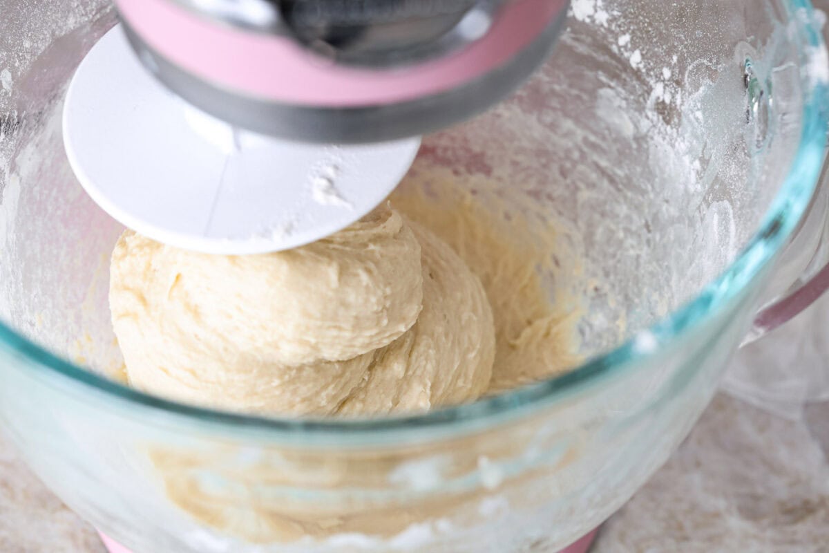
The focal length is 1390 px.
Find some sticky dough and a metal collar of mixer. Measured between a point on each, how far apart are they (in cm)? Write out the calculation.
Sticky dough: pixel (305, 323), depth ≈ 41.9 cm
Metal collar of mixer: pixel (349, 115), depth ≈ 31.8 cm
Difference in the image plane ≈ 5.4 cm
Depth difference = 41.9 − 31.8 = 10.1 cm
Total distance = √(difference in the image plane² + depth difference²) = √(5.4² + 10.1²) = 11.5 cm
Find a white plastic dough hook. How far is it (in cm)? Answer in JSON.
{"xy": [210, 166], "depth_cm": 37.0}
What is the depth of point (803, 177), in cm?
37.1
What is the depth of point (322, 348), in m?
0.426
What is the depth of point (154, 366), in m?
0.434
